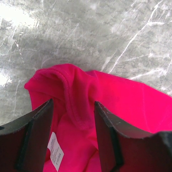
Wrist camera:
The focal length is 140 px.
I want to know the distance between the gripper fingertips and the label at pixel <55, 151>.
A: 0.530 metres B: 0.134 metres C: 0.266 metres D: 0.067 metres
D
